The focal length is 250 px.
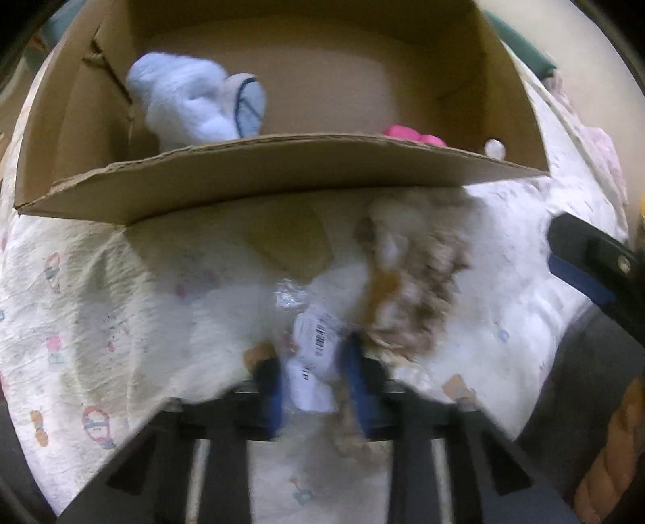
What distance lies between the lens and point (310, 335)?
4.67 inches

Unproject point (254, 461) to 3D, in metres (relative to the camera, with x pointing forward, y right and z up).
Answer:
(0.097, -0.033, -0.096)

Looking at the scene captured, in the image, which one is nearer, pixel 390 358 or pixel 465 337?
pixel 390 358

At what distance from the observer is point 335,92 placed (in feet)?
0.50

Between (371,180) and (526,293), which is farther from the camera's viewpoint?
(526,293)

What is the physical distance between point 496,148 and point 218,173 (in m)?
0.21

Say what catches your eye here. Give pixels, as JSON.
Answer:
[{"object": "clear labelled packet", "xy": [317, 347]}]

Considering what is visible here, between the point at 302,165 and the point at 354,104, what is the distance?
0.412 ft

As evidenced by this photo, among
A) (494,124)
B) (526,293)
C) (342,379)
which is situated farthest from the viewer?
(526,293)

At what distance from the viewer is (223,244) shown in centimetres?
12.2

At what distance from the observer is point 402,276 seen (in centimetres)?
12.5

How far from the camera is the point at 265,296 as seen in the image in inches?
4.93

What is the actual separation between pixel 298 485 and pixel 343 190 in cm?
17.0

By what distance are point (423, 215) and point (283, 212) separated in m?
0.08

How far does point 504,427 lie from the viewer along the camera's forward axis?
0.353 feet

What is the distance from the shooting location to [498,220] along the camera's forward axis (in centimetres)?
16.9

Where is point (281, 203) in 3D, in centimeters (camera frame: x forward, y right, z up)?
(13.2, -2.1, 3.9)

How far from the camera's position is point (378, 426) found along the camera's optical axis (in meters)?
0.07
